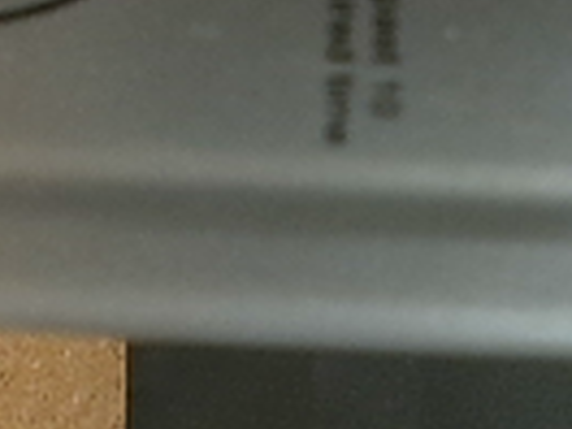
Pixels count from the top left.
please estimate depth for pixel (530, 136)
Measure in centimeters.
Around 7 centimeters

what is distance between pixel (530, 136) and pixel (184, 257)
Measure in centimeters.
Around 2 centimeters

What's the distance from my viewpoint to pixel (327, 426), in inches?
Around 18 inches

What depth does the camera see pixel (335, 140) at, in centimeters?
Around 7 centimeters

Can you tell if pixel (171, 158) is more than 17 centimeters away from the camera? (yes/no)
No

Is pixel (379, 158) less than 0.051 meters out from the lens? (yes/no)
No

